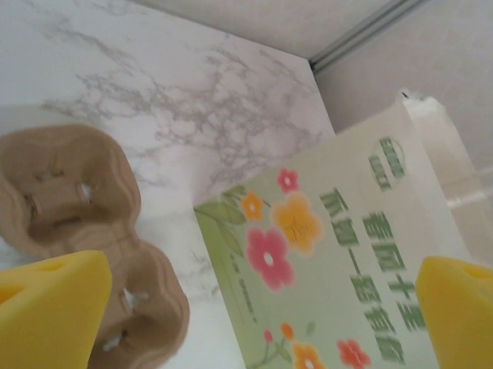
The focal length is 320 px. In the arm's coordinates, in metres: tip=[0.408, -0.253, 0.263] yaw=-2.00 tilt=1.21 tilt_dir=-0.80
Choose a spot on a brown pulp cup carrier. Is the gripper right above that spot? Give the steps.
Brown pulp cup carrier: at (68, 192)
Going straight down, the gripper lands at: (44, 325)
Error right in the image ≈ -0.018 m (as if seen from straight overhead; perspective puts the point's pixel right of the landing spot)
Error up in the image ≈ 0.106 m
Image right, in the arm's axes = (cos(yaw), sin(yaw)) = (cos(-2.00), sin(-2.00)) = (-0.416, -0.909)
Image up, in the arm's axes = (-sin(yaw), cos(yaw)) = (0.909, -0.416)
Move = error right × image right + error up × image up = -0.018 × (-0.416, -0.909) + 0.106 × (0.909, -0.416) = (0.104, -0.028) m
Goal = tip + move = (0.408, -0.253) + (0.104, -0.028) = (0.512, -0.281) m
Length of the move = √(0.104² + (-0.028)²) = 0.108 m
Lined up (within 0.02 m)? 0.108 ≥ 0.02, so no
